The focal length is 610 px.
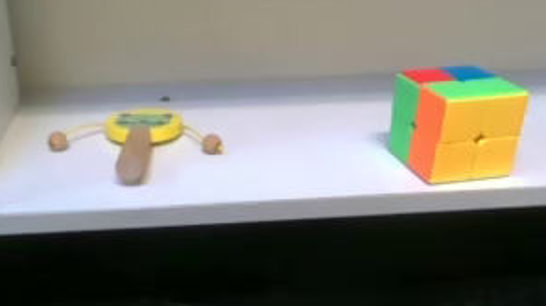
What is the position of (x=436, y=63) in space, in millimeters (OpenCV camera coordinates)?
(132, -73, 525)

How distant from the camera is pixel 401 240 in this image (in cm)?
45.4

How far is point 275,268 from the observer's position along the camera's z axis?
415mm

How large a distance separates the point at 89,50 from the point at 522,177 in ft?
1.026

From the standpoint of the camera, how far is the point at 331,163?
1.193 ft

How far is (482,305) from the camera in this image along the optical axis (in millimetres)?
391

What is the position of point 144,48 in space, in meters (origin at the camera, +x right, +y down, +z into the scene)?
(-0.101, -0.081, 0.468)

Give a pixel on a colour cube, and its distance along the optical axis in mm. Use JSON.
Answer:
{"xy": [458, 122], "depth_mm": 326}

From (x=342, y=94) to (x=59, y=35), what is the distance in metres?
0.220

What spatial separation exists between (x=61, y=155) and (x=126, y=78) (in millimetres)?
132

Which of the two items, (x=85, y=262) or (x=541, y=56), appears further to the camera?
(x=541, y=56)

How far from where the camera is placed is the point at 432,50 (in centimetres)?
51.9

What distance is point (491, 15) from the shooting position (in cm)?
51.8

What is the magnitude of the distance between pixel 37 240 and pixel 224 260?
5.58 inches

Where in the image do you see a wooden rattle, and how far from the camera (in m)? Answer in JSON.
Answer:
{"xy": [135, 142], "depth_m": 0.359}

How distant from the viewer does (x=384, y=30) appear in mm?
504

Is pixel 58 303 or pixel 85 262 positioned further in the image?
pixel 85 262

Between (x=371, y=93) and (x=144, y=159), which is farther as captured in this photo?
(x=371, y=93)

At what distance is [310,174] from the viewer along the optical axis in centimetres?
34.9
